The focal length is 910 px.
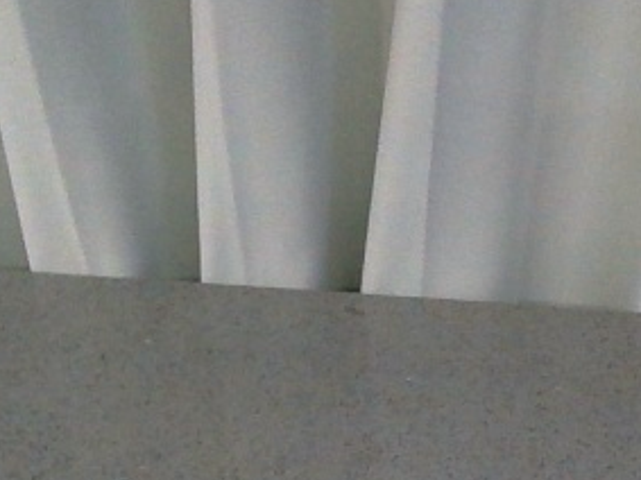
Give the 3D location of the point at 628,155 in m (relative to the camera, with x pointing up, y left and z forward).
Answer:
(0.057, -0.207, 0.596)

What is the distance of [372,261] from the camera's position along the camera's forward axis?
26.03 inches

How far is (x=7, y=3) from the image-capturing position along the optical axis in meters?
0.582

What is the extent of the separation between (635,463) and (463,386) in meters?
0.120

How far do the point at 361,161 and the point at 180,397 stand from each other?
21.1 centimetres

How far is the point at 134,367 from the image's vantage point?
0.593 m

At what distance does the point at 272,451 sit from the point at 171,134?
26.1 centimetres

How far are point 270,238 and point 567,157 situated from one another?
0.710 feet

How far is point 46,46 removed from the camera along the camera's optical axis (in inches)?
23.60

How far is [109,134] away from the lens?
0.652 meters

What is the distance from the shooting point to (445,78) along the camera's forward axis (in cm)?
56.9

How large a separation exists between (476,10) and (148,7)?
0.716 ft

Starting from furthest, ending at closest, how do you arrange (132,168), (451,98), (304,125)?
(132,168)
(304,125)
(451,98)

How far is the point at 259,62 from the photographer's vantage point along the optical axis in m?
0.585

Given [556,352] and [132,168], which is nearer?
[556,352]

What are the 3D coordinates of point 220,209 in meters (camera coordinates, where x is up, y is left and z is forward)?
(0.020, 0.068, 0.652)

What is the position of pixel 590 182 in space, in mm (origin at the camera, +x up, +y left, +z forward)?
(40, -186, 613)

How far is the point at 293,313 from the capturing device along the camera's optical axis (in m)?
0.651

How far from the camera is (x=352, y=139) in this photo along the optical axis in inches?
25.35

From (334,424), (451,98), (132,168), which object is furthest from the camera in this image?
(132,168)

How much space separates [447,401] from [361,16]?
256mm

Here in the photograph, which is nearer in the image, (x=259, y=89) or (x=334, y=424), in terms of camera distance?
(x=334, y=424)

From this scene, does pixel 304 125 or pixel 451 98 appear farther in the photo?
pixel 304 125
